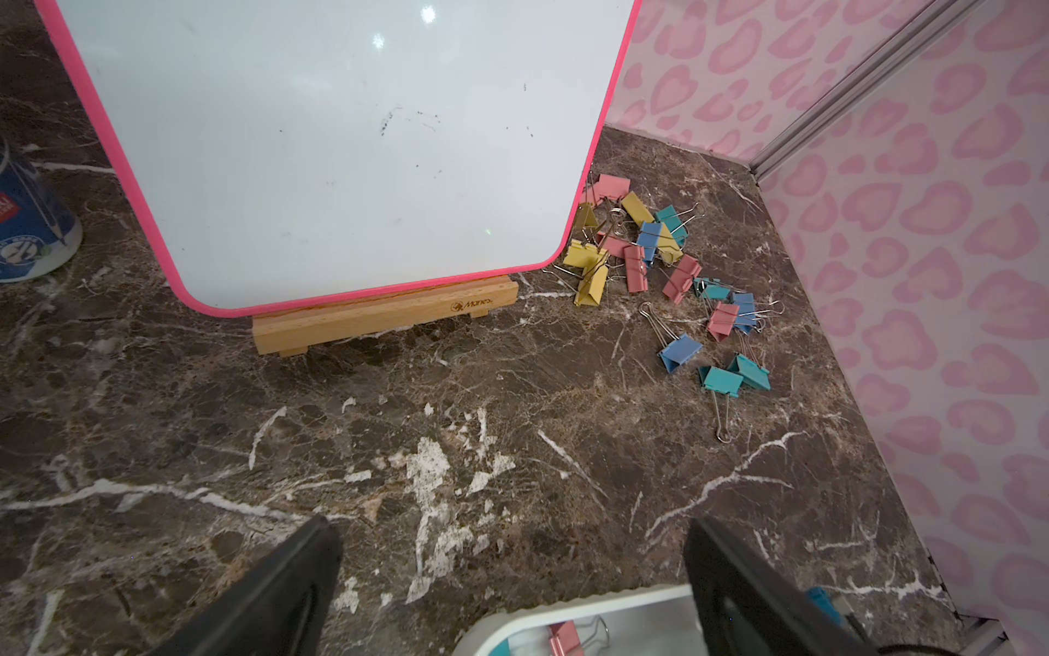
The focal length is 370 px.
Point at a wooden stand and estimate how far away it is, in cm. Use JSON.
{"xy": [386, 318], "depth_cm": 26.4}
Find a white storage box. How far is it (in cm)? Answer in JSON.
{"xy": [566, 610], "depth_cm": 22.4}
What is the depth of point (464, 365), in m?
0.329
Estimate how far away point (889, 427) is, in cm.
57.5
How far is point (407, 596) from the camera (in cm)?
25.0
